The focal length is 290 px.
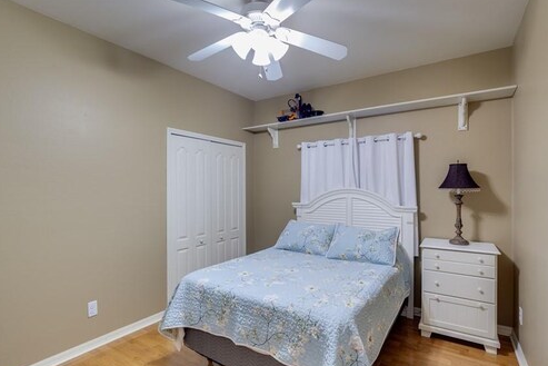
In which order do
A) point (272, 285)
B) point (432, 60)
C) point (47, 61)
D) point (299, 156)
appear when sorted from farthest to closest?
point (299, 156), point (432, 60), point (47, 61), point (272, 285)

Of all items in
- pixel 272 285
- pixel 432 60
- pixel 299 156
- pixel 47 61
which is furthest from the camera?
pixel 299 156

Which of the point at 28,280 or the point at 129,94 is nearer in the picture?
the point at 28,280

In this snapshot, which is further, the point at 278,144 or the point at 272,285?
the point at 278,144

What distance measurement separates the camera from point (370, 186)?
3.03 m

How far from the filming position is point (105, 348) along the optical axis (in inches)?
95.8

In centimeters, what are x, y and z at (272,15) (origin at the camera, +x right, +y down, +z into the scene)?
(0, -94, 163)

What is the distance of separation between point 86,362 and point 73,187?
4.39 feet

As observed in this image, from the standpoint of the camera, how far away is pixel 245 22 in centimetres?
178

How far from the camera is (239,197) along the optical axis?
3.87m

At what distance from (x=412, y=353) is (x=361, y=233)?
1031mm

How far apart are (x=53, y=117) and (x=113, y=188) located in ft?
2.24

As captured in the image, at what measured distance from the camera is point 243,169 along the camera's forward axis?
3.94 m

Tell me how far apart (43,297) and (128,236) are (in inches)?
28.0

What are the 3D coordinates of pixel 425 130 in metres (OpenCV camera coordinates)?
(1.54, -0.53, 2.80)

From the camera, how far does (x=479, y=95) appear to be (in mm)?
2399

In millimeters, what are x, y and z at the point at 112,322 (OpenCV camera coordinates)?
(-1400, 1220, 2583)

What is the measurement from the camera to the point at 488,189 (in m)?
2.46

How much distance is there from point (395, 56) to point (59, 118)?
289cm

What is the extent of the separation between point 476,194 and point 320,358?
83.5 inches

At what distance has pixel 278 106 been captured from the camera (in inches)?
154

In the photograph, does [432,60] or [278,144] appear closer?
[432,60]

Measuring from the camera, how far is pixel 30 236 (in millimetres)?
2144
